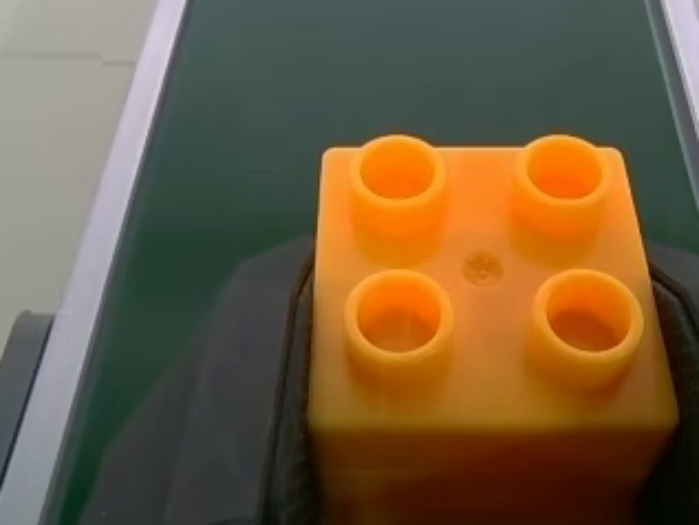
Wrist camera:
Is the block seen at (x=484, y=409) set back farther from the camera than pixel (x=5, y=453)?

No.

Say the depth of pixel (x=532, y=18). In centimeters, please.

14.3 cm.

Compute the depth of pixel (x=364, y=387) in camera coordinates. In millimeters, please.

74 mm.

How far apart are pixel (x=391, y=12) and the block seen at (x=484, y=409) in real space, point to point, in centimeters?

9.3 cm.

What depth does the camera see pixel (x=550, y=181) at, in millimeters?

85 mm.

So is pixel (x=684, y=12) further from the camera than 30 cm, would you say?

No.

